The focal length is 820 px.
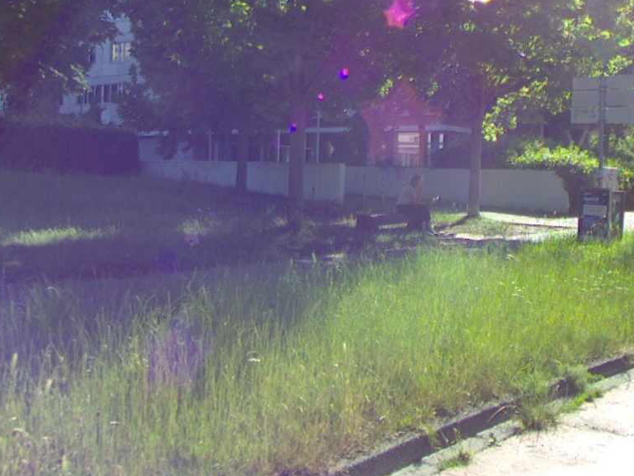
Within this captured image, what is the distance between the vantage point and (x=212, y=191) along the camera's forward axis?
25.7 m

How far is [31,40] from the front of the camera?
28.3ft

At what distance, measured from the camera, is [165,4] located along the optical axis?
1267cm

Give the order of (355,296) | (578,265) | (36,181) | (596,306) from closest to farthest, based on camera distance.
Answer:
(355,296), (596,306), (578,265), (36,181)

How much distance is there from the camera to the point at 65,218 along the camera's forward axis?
15.4 meters

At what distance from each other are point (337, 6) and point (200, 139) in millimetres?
46489

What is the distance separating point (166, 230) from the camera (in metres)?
13.2

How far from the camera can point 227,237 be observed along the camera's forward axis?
12674 millimetres

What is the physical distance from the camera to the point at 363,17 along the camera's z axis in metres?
11.9

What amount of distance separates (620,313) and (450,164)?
22355 millimetres

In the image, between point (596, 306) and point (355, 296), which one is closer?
point (355, 296)

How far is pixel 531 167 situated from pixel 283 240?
16508 millimetres

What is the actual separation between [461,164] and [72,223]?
56.4 ft

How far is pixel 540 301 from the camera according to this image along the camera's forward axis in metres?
7.17

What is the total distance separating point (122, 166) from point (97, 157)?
52.3 inches

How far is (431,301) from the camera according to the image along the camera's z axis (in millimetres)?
6998

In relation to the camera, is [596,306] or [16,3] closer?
[596,306]

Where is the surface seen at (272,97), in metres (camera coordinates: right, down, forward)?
(-0.86, -2.53, 15.22)

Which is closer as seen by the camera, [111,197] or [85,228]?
[85,228]

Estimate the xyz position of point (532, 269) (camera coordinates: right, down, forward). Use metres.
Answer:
(1.97, 0.27, 7.94)

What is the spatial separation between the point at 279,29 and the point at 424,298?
6.98m

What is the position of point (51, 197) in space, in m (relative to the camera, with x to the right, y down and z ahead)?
(-6.25, -0.90, 18.77)

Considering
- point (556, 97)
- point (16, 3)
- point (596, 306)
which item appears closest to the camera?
point (596, 306)
